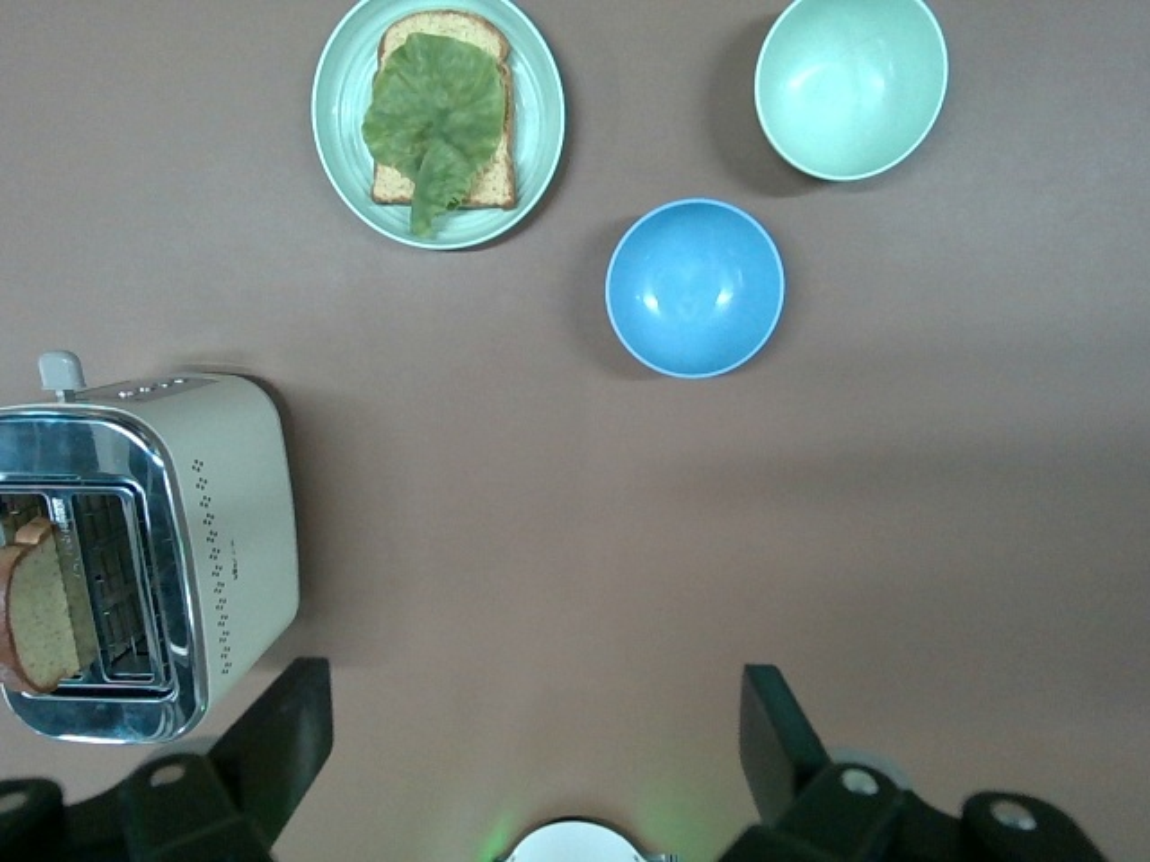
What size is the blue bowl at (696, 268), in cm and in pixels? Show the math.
Physical size ≈ 13.6 cm
Edges: (694, 200), (694, 378)
Size in the image = 378 − 200 = 178 px
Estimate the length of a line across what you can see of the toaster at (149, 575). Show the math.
Physical size ≈ 27.0 cm
Edges: (149, 379), (149, 742)
Size in the image = 742 − 379 = 363 px
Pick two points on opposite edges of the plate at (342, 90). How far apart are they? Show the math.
Physical size ≈ 19.9 cm
Edges: (313, 124), (565, 124)
Size in the image = 565 − 313 = 252 px
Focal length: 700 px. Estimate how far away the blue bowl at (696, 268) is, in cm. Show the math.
Distance from the camera = focal length × physical size / size in the image = 700 × 13.6 / 178 = 53.5 cm
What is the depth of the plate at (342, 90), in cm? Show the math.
Distance from the camera = focal length × physical size / size in the image = 700 × 19.9 / 252 = 55.3 cm
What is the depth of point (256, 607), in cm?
55.9
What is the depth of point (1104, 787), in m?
0.672
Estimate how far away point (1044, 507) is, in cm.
61.1
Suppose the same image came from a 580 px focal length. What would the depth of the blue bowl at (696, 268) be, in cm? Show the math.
Distance from the camera = focal length × physical size / size in the image = 580 × 13.6 / 178 = 44.3 cm
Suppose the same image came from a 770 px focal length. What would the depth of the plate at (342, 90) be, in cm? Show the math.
Distance from the camera = focal length × physical size / size in the image = 770 × 19.9 / 252 = 60.8 cm
